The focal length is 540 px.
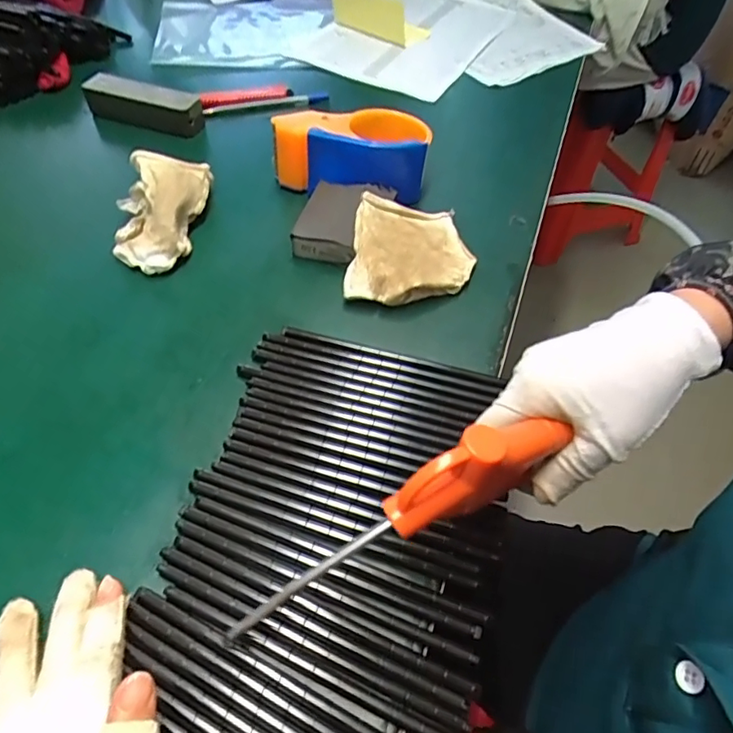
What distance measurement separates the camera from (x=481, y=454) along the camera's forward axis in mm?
231

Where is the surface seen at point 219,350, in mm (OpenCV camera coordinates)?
(-106, -12, 389)

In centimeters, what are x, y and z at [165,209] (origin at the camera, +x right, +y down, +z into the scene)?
(-16.0, -12.6, 43.0)

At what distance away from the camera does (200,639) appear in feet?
0.88

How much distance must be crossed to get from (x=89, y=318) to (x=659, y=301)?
1.247 feet

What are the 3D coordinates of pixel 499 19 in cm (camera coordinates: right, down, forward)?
(21.5, -56.2, 87.0)

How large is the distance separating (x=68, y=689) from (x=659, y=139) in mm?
1906

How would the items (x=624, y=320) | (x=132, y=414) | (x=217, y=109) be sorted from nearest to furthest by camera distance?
1. (x=624, y=320)
2. (x=132, y=414)
3. (x=217, y=109)

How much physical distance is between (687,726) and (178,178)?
18.57 inches

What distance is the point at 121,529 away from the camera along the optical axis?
0.997ft

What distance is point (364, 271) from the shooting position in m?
0.41

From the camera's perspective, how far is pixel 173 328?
40.1 cm

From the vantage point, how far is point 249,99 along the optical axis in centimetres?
59.6

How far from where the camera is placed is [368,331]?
40.3 centimetres

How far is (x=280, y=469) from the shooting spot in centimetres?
32.5

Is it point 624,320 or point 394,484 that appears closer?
point 624,320

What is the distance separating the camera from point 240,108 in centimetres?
59.0

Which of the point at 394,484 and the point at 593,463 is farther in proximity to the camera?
the point at 394,484

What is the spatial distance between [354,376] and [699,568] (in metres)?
0.22

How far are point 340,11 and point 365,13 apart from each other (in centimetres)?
5.9

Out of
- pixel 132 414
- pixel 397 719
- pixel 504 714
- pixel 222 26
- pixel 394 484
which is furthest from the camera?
pixel 222 26

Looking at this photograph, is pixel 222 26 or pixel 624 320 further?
pixel 222 26

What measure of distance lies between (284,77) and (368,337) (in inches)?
17.38
